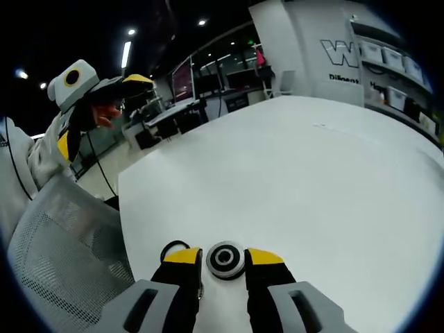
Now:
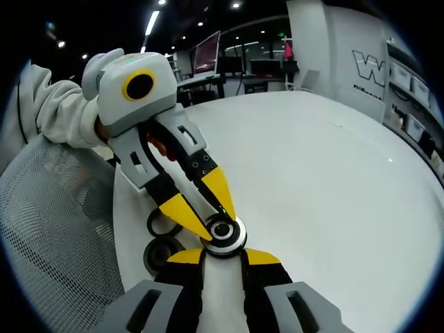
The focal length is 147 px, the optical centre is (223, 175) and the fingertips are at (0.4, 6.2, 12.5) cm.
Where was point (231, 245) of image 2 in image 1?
[233, 268]
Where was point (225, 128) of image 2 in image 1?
[213, 155]
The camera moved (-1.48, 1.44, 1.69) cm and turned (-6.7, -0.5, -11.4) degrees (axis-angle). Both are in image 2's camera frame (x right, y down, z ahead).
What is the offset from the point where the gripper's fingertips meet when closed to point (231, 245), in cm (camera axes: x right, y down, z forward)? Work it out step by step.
Same point in image 1: (233, 268)
Lens distortion: too large to triangulate
Depth ~ 11.3 cm
Right of the camera ~ 0.7 cm
Down from the camera ~ 5.8 cm
Offset = (right, down, depth) - fingertips = (0.7, 5.8, 11.3) - (0.4, 6.2, 12.5) = (0.3, -0.4, -1.2) cm
If I closed now, would that point be between the fingertips? yes
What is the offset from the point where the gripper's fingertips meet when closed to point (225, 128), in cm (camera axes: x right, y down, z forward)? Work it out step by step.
Same point in image 1: (213, 155)
Lens distortion: small
Without the rotation = (213, 155) rotated by (6.7, 0.5, 11.4) degrees = (220, 136)
Disparity in y = 136 - 128 = 8 px, too small to triangulate
Depth ~ 33.1 cm
Right of the camera ~ 0.3 cm
Down from the camera ~ -11.0 cm
Offset = (right, down, depth) - fingertips = (0.3, -11.0, 33.1) - (0.4, 6.2, 12.5) = (-0.1, -17.2, 20.6) cm
If I closed now, would that point be between the fingertips? no
